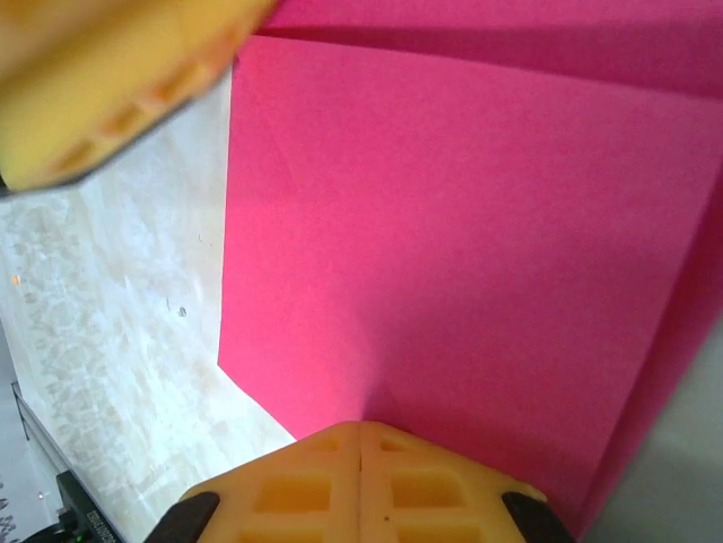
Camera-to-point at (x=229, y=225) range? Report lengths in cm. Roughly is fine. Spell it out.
eleven centimetres

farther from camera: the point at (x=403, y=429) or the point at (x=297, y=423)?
the point at (x=297, y=423)

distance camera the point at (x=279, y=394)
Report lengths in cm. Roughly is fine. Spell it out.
eleven centimetres

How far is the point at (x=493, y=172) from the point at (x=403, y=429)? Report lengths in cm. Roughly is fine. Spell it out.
five centimetres

